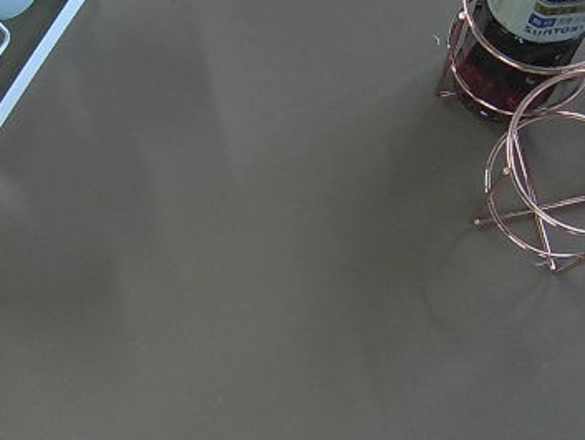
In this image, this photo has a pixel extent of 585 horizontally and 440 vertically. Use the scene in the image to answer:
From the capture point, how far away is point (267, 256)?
504 millimetres

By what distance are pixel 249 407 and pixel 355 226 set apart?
135 mm

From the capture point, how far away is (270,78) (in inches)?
21.03

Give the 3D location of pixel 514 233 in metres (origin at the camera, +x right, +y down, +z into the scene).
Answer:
(0.143, 0.009, 0.500)

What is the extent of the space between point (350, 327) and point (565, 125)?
19.5cm

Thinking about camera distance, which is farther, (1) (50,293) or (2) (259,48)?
(2) (259,48)

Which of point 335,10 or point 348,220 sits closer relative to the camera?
point 348,220

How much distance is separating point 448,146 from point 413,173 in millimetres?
29

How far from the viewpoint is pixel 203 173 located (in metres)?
0.521

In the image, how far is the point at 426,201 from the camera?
507 mm

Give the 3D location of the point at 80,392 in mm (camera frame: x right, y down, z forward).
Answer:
(-137, 111, 489)

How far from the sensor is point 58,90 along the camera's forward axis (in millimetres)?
541

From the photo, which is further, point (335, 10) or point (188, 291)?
point (335, 10)

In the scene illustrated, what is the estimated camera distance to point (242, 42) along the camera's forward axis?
0.542 metres

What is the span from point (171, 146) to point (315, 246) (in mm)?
120

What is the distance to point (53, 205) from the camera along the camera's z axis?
0.521 m

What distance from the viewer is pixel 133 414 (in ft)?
1.586

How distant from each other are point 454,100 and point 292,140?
0.111 meters

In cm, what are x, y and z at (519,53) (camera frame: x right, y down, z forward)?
(12.3, -8.9, 42.7)

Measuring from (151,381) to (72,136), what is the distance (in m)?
0.176

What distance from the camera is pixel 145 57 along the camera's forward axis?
54.4 centimetres
